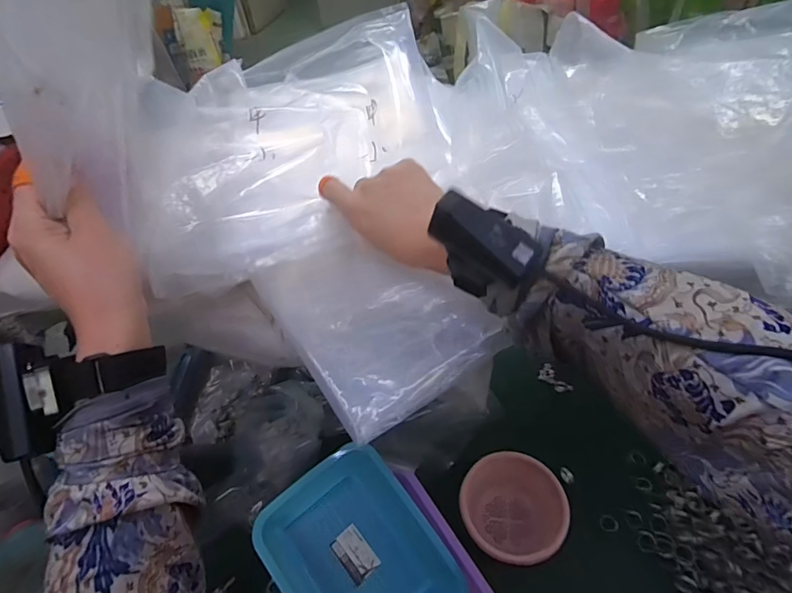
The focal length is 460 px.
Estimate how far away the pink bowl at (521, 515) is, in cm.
70.0
